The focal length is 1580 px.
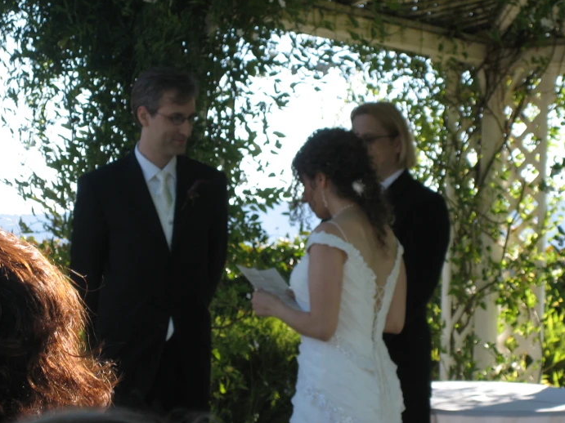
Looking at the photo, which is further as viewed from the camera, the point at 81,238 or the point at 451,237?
the point at 451,237

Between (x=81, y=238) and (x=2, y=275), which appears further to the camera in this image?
(x=81, y=238)

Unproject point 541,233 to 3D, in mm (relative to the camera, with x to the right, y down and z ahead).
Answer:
(1795, 150, 10927)

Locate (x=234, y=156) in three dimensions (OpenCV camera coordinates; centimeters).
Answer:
(-20, -23, 663)

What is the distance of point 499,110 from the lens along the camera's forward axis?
440 inches

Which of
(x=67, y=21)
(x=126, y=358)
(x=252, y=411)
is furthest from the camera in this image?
(x=252, y=411)

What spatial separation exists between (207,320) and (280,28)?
1.66m

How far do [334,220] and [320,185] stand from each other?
17 centimetres

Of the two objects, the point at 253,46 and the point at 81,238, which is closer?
the point at 81,238

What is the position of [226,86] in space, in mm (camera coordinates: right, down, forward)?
(-238, -534, 6761)

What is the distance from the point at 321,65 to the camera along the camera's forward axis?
22.9 feet

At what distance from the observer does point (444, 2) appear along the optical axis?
390 inches

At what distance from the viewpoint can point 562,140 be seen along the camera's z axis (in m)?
11.2

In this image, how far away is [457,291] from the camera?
10816 millimetres

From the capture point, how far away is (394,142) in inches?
231

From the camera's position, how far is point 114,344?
5329 mm

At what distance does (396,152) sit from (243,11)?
1.27m

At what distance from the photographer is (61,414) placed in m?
1.17

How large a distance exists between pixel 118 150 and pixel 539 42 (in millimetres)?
4125

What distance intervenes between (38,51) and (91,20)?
26 cm

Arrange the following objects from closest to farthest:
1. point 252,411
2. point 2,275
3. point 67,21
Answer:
point 2,275 → point 67,21 → point 252,411

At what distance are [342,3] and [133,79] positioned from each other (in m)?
2.75

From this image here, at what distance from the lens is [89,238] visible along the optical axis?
5.35m
